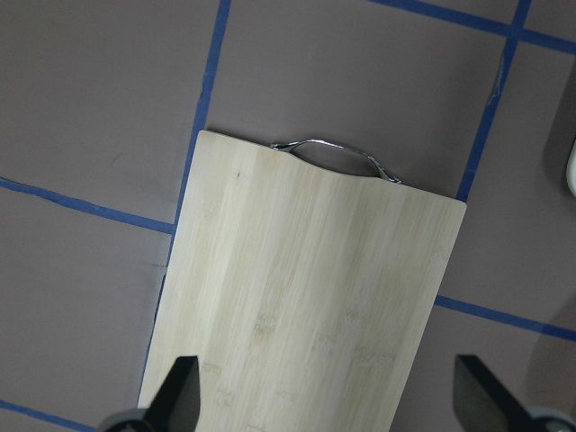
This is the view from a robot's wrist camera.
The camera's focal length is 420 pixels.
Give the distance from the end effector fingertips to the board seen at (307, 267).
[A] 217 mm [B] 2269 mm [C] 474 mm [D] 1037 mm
[A] 217 mm
